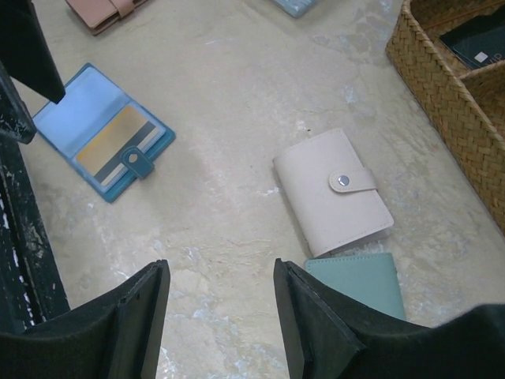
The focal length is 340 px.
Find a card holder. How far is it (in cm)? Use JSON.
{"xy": [342, 213], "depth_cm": 30.1}
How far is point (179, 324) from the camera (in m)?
0.315
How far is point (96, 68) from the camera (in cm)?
41.7
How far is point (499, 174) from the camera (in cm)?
27.9
